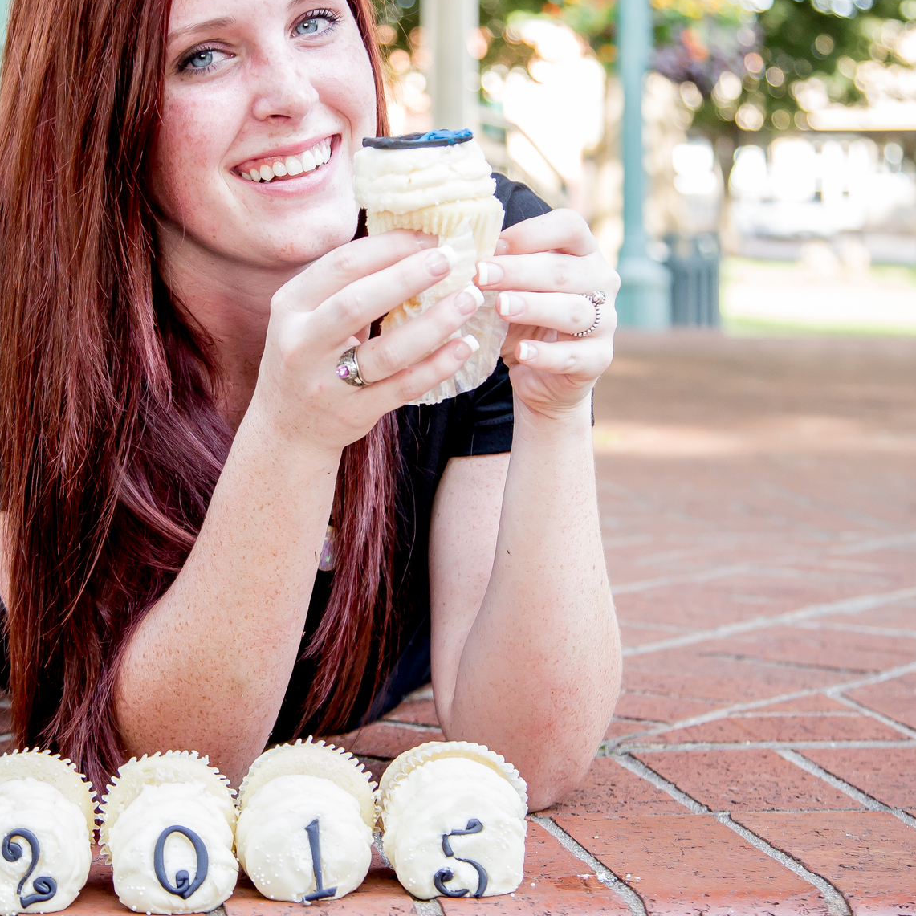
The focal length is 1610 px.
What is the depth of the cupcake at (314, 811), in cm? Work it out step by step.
Edge pixels: (304, 740), (304, 903)
True size ≈ 15.7 cm
Size in the image = 903 - 740 = 163 px
Distance = focal length × true size / size in the image = 1610 × 15.7 / 163 = 155.1 cm
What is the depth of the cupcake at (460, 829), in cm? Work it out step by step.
Edge pixels: (452, 741), (452, 897)
True size ≈ 15.2 cm
Size in the image = 897 - 741 = 156 px
Distance = focal length × true size / size in the image = 1610 × 15.2 / 156 = 156.9 cm
